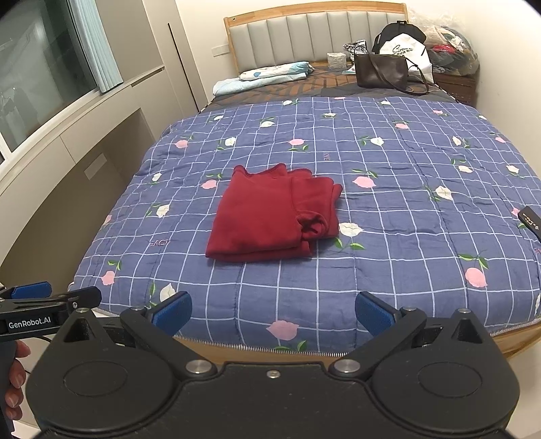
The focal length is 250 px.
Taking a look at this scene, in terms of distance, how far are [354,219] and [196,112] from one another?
6.884 ft

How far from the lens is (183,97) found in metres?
1.842

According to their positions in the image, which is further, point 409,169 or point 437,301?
point 409,169

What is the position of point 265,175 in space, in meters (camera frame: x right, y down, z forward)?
(-0.022, -0.150, 0.638)

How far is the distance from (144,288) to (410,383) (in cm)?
54.7

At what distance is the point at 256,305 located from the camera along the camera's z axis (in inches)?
16.68

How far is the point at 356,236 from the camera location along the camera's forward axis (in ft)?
1.550

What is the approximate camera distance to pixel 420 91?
39.75 inches

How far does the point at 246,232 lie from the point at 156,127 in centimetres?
152.5

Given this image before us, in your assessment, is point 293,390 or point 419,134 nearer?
point 293,390

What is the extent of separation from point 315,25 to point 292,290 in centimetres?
196.3

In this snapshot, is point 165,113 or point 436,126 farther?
point 165,113

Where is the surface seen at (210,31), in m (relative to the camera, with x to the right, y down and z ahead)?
(-0.585, -1.847, 1.709)

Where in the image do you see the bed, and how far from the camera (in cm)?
[270, 349], 42.0 cm

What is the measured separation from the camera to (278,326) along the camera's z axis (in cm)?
40.8

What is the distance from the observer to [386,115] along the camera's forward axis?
0.795 metres

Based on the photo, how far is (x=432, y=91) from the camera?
1.013m

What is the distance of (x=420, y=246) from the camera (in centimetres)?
42.4
